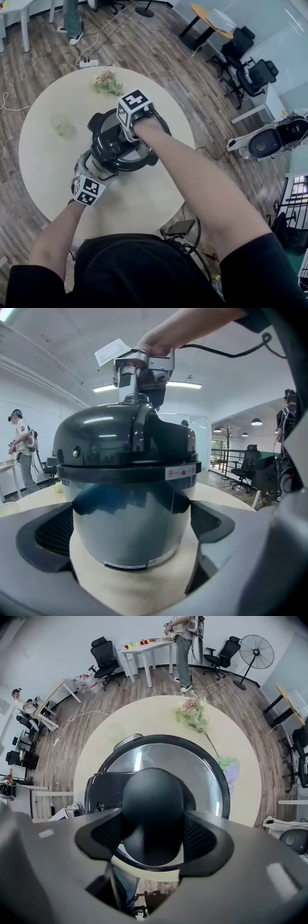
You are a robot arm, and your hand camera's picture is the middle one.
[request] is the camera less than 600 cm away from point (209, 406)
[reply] Yep
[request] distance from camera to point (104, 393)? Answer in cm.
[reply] Approximately 317.1 cm
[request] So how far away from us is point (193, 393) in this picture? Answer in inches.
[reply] Approximately 137.8 in
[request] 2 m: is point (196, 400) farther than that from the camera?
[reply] Yep
